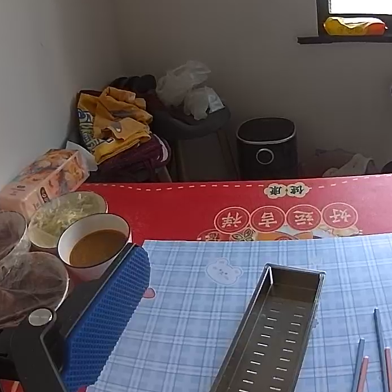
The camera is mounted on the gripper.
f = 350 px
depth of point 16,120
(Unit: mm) Close to 867 mm.
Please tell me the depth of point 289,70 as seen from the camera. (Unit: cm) Roughly 130.4 cm from the viewpoint.
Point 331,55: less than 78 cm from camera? no
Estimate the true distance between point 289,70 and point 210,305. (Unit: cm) Around 108.0 cm.
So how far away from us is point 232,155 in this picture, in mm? The camera is 1521 mm from point 232,155.
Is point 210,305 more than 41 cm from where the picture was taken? yes
